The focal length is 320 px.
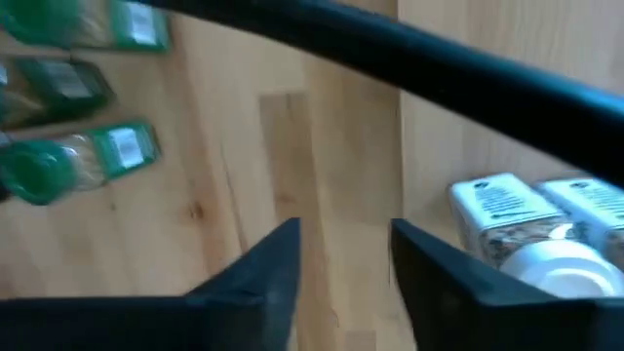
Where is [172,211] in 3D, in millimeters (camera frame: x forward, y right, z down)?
(325, -148, 35)

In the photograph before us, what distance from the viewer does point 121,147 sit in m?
0.256

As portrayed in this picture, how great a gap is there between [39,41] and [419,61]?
225 mm

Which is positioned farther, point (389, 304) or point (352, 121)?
point (389, 304)

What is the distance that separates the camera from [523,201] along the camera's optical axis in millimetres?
177

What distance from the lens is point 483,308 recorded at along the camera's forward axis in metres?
0.055

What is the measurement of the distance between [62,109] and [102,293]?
0.779ft

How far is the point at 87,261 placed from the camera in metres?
0.362

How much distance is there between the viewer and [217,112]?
28.7 cm

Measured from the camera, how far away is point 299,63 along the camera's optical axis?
0.878ft

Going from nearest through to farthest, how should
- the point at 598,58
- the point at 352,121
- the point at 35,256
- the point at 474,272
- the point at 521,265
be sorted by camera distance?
the point at 474,272 < the point at 521,265 < the point at 598,58 < the point at 352,121 < the point at 35,256

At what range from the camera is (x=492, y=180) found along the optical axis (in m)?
0.213

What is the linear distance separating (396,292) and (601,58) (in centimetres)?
25.6

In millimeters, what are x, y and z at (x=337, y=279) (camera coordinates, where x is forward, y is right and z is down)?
(335, 24, 108)

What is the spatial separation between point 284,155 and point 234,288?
0.238 m

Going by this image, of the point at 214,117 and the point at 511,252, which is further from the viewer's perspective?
the point at 214,117

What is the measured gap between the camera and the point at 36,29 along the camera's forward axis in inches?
7.07

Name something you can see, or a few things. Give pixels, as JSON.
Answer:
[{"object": "black wire bar", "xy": [439, 68]}]
